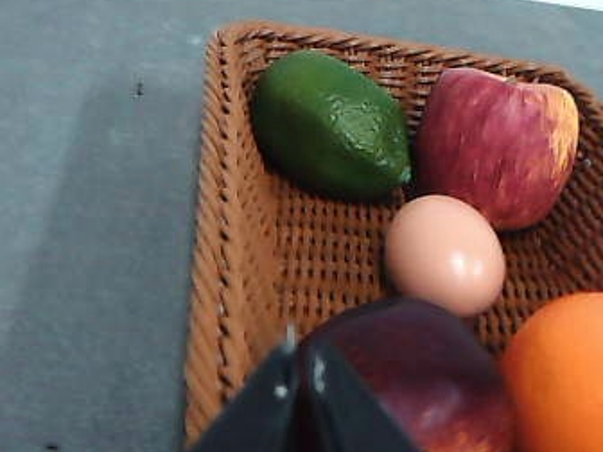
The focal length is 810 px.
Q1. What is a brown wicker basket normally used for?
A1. holding or carrying things

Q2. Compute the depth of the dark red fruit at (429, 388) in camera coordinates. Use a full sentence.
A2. From the lens, the dark red fruit at (429, 388) is about 21.0 cm away.

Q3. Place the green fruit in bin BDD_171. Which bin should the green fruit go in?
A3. BDD_171

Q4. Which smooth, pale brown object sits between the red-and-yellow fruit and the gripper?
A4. an egg

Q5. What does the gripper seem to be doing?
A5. reaching for a dark red fruit

